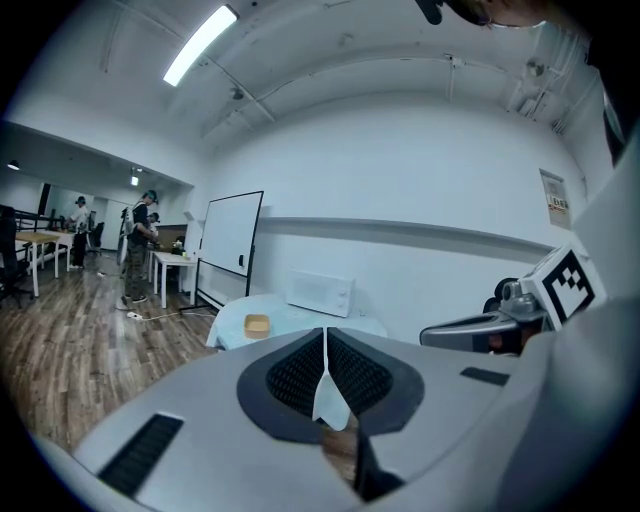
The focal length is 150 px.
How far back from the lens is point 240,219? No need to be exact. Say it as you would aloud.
one hundred fifty-two centimetres
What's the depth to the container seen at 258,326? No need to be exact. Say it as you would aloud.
sixty-five centimetres
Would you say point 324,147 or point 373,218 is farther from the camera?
point 324,147
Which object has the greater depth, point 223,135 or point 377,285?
point 223,135
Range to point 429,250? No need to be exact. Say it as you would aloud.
one hundred four centimetres
